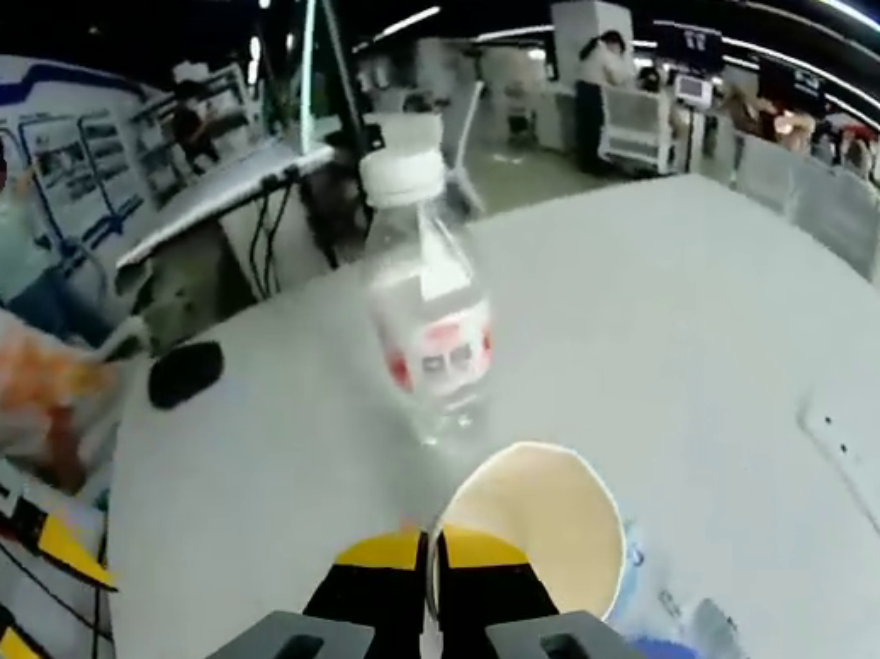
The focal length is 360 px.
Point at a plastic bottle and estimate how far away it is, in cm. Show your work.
Pixel: (427, 296)
Endpoints: (371, 308), (476, 275)
Size in pixels = √((476 − 371)² + (308 − 275)²) = 110 px
Real size ≈ 4.7 cm
Distance from the camera = focal length × real size / size in pixels = 360 × 4.7 / 110 = 15.4 cm
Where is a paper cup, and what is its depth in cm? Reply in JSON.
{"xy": [535, 495], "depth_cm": 11.8}
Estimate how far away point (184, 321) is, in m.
1.989
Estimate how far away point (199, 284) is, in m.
2.198
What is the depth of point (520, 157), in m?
3.063
